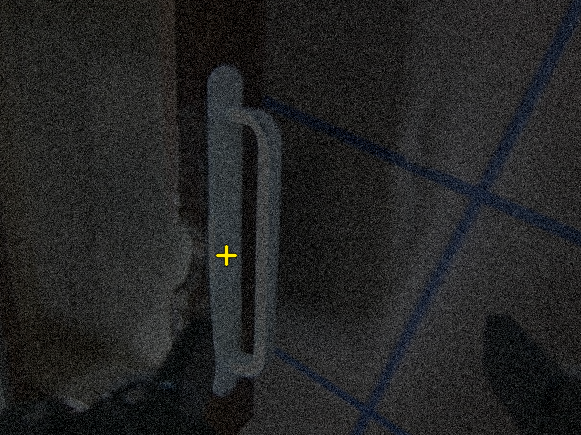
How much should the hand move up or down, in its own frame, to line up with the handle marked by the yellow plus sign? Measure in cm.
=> up by 0.3 cm
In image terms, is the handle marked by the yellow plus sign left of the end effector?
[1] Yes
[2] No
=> [1] Yes
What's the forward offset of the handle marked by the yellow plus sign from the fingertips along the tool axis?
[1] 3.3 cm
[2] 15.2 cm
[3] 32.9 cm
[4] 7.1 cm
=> [4] 7.1 cm
